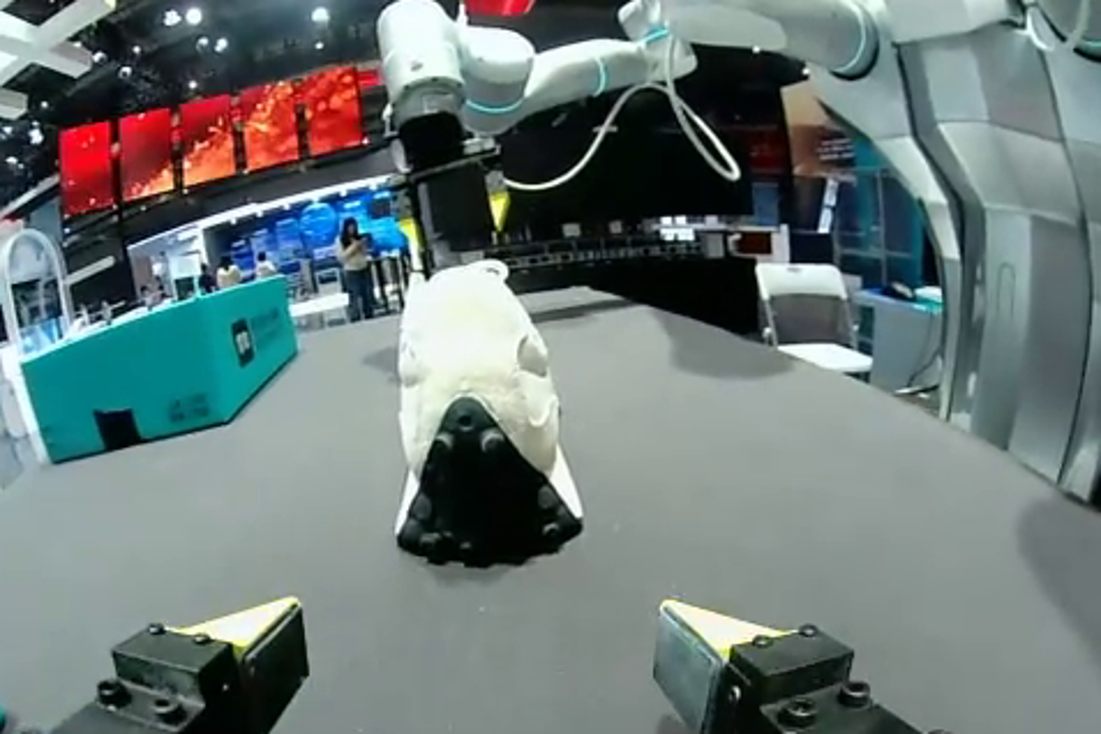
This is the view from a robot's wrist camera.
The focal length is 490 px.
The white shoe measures 7.0 cm across.
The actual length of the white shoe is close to 13.4 cm.
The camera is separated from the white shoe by 20.5 cm.
